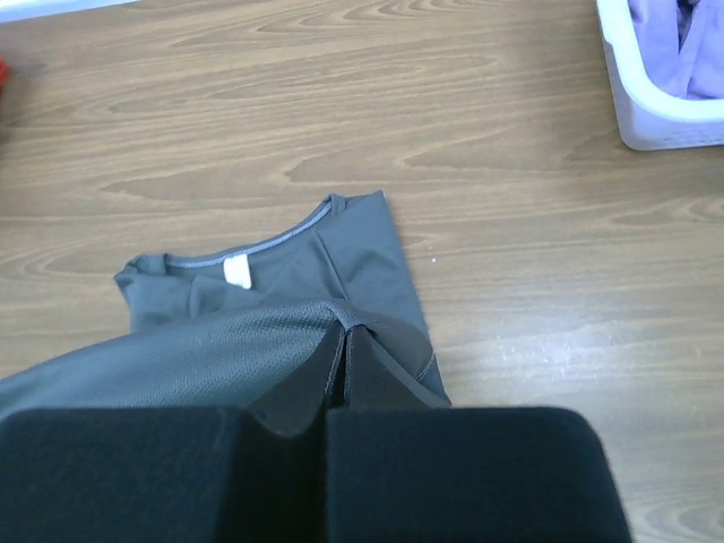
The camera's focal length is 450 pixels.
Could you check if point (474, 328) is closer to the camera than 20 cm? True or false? false
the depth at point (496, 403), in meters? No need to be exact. Approximately 0.32 m.
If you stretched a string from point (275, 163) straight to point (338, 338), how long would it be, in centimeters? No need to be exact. 31 cm
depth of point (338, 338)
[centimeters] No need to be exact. Roughly 13 cm.
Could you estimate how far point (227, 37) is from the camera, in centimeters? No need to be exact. Estimated at 46 cm.
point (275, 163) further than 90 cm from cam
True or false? false
